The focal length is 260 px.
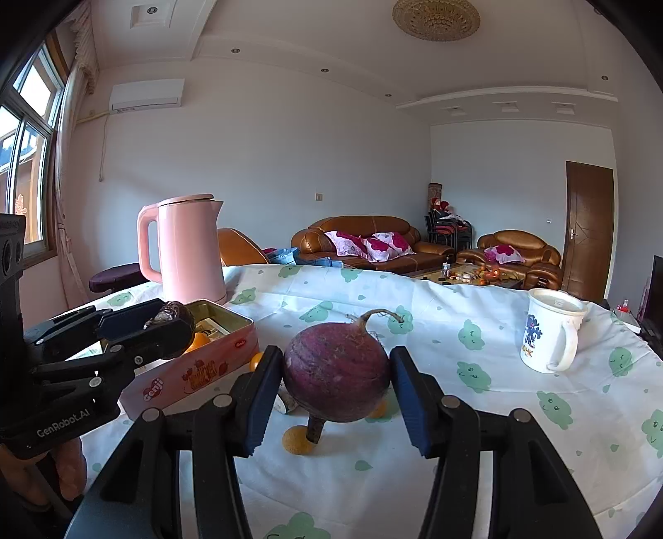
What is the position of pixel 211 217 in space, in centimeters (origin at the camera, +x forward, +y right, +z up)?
(44.7, -24.1, 13.3)

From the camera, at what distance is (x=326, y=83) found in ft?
8.651

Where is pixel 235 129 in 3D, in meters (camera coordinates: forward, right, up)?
(2.205, -1.056, 1.670)

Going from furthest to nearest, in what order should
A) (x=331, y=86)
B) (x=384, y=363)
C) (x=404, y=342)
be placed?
(x=331, y=86) > (x=404, y=342) > (x=384, y=363)

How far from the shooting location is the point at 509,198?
126.57 inches

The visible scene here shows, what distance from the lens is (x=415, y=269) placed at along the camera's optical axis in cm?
281.0

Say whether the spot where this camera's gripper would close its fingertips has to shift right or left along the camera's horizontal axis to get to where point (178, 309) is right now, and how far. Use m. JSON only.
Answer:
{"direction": "left", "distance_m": 0.100}

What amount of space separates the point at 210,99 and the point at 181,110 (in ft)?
1.112

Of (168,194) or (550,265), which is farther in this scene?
(550,265)

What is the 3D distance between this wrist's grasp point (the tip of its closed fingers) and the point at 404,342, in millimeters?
249

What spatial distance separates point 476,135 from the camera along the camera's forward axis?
3368 millimetres

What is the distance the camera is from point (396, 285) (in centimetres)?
45.4

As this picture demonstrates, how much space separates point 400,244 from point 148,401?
3159 millimetres

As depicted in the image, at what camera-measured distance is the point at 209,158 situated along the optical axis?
6.999 feet

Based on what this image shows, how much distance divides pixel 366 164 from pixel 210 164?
2159mm

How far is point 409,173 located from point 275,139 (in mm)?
2421

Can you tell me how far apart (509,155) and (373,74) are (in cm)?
248.6

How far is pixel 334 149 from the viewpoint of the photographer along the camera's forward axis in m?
2.993

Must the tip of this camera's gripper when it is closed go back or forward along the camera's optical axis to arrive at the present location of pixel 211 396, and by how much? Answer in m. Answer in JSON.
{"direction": "forward", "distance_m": 0.103}

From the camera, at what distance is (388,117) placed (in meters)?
3.393

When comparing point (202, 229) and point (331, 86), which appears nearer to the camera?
point (202, 229)

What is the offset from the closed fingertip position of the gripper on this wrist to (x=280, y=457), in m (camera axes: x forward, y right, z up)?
(0.039, -0.045, -0.102)

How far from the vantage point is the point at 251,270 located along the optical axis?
56.4 cm

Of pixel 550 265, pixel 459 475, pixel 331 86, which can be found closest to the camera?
pixel 459 475

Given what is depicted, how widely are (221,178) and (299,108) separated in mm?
1327

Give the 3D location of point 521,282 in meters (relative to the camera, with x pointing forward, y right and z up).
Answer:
(1.917, 1.743, 0.029)

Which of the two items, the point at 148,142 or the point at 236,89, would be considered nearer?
the point at 148,142
